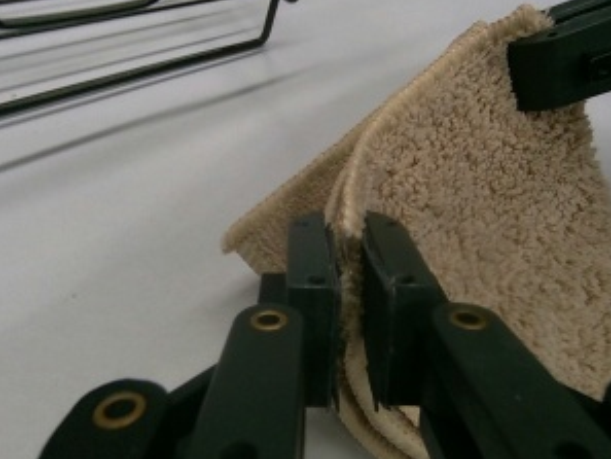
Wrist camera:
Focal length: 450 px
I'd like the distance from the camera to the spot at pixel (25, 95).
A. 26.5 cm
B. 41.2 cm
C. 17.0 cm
C
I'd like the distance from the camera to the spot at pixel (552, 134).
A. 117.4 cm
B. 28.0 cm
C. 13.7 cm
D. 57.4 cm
C
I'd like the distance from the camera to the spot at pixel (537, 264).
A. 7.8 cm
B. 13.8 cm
B
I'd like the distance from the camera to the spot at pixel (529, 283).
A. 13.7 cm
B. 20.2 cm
A
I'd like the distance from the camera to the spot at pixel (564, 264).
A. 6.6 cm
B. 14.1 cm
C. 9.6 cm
B
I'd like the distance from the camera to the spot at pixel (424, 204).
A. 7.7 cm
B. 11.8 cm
B
